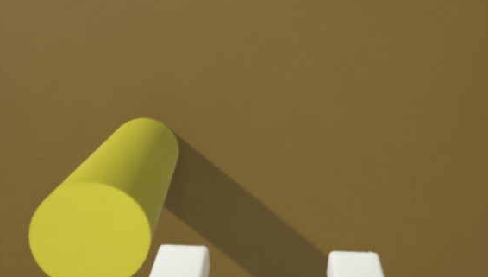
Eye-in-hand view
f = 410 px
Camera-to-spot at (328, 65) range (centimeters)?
approximately 20.2 cm
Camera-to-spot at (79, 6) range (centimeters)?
approximately 18.8 cm
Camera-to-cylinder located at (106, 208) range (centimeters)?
approximately 12.0 cm
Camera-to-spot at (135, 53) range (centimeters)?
approximately 19.5 cm
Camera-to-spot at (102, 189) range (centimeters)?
approximately 11.8 cm
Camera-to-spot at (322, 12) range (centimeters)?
approximately 19.5 cm
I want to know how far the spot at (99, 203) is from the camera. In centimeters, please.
approximately 11.9 cm
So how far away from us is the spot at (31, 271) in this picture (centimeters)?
approximately 21.9 cm
